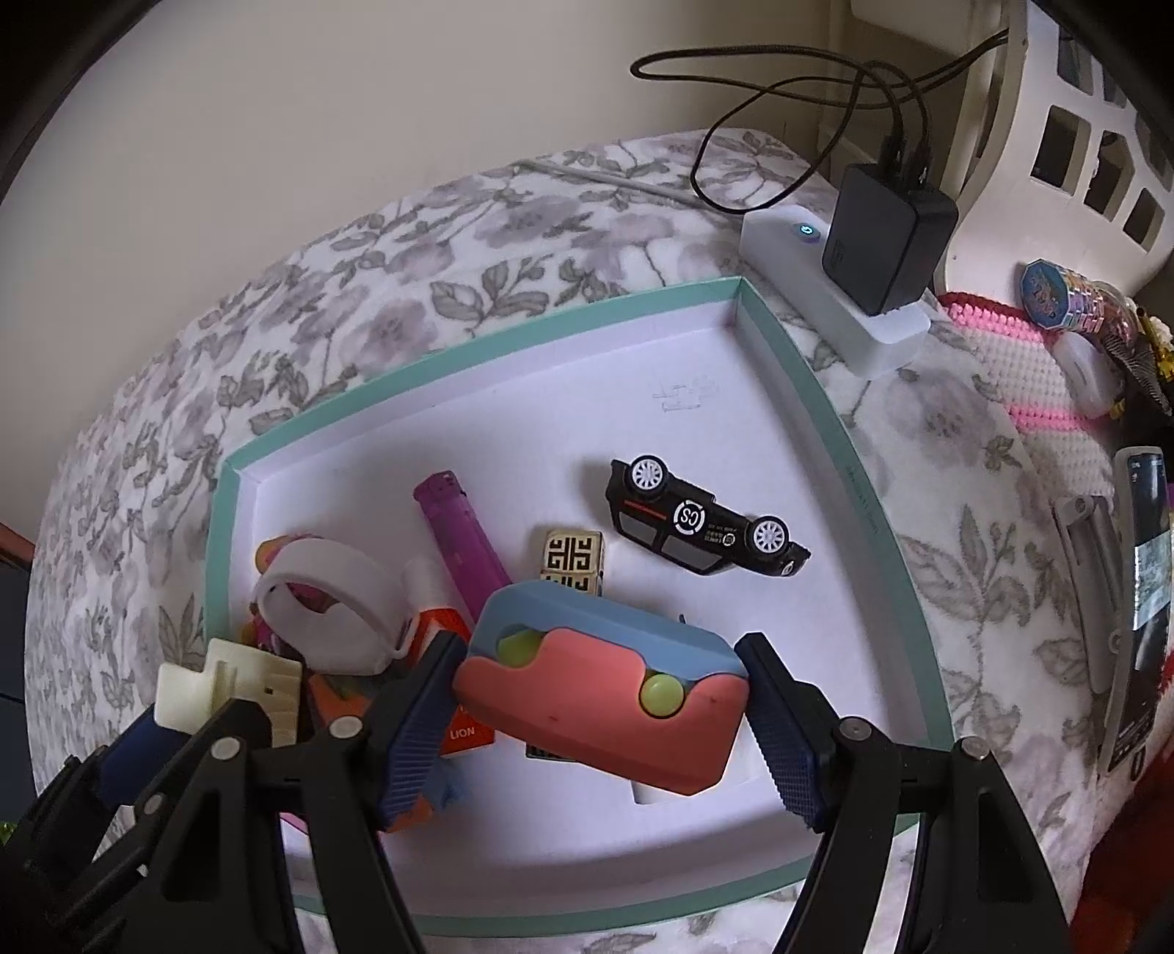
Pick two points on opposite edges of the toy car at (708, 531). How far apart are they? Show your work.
Physical span ≈ 6.9 cm
Edges: (607, 481), (795, 575)
Span in pixels = √((795 − 607)² + (575 − 481)²) = 210 px
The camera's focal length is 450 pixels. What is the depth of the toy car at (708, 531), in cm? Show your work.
Depth = focal length × physical span / span in pixels = 450 × 6.9 / 210 = 14.8 cm
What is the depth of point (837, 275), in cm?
17.0
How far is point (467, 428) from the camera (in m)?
0.20
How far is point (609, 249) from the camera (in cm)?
23.9
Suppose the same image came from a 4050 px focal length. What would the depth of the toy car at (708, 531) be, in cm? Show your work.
Depth = focal length × physical span / span in pixels = 4050 × 6.9 / 210 = 133.1 cm
